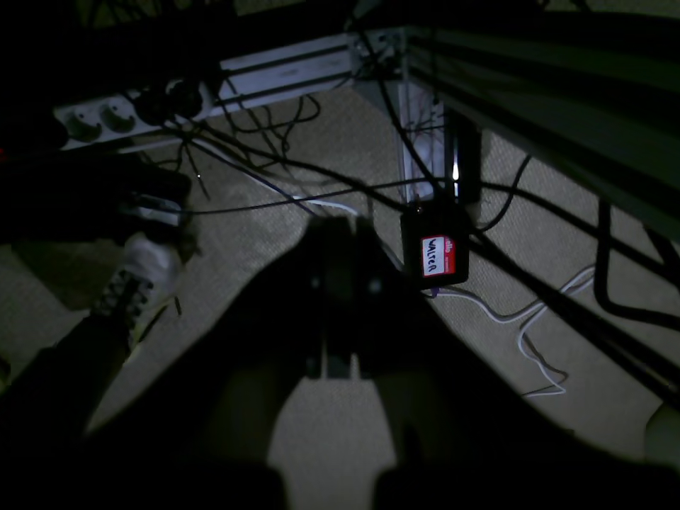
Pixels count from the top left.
Query: Camera-to-spot at pixel 89,265 range? Use millimetres. Just the number.
Result: 645
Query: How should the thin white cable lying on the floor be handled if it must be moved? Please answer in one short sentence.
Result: Lift it gently and avoid pulling it taut or snagging it on the other cables.
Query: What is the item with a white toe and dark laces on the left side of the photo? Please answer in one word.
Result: Shoe
Query: What distance is the spot at pixel 439,275 from the camera at? Use millimetres. Just the number.
Result: 640
Query: Which is closest to the camera between the red label located at 437,251 and the spot located at 109,117?
Result: spot located at 109,117
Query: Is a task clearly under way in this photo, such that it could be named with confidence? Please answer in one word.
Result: No
